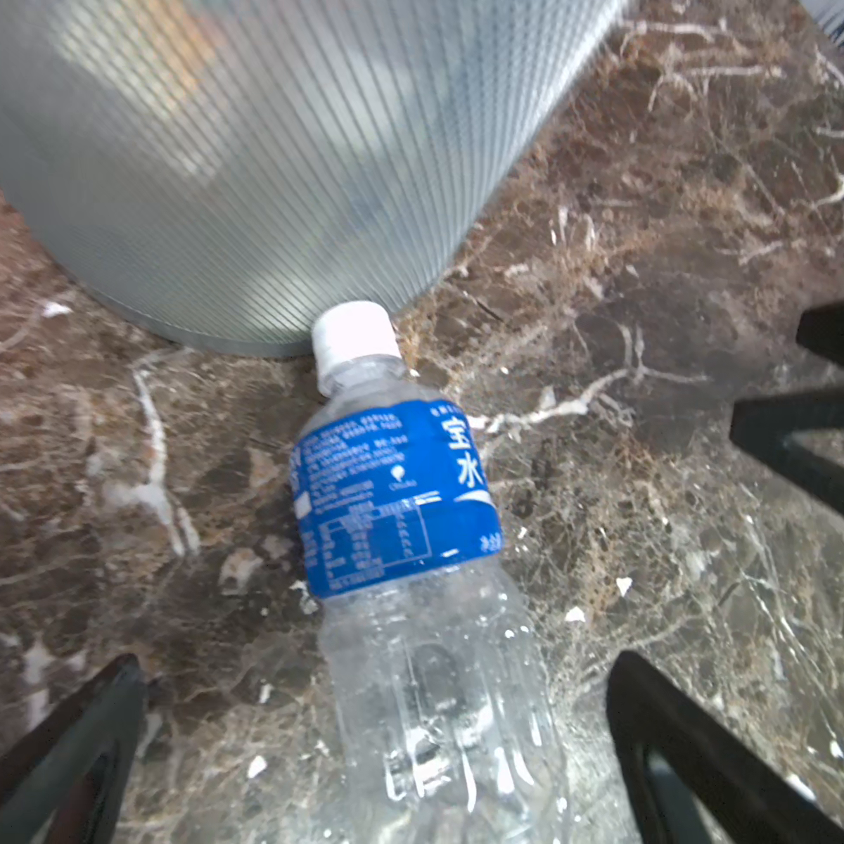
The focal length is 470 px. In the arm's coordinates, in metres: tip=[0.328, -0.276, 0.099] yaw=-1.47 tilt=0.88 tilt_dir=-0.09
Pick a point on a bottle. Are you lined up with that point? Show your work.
Bottle: pixel (453, 751)
Where the gripper would land if it went straight down: (313, 653)
Gap right in the picture ≈ 0.028 m
Gap up in the picture ≈ -0.018 m
Picture right, in the arm's axes = (cos(yaw), sin(yaw)) = (cos(-1.47), sin(-1.47)) = (0.101, -0.995)
Picture up, in the arm's axes = (-sin(yaw), cos(yaw)) = (0.995, 0.101)
Move = gap right × picture right + gap up × picture up = 0.028 × (0.101, -0.995) + (-0.018) × (0.995, 0.101) = (-0.015, -0.030) m
New position = tip + move = (0.328, -0.276) + (-0.015, -0.030) = (0.313, -0.306) m
Distance to move = √((-0.015)² + (-0.030)²) = 0.034 m
Lined up (within 0.02 m)? 0.034 ≥ 0.02, so no
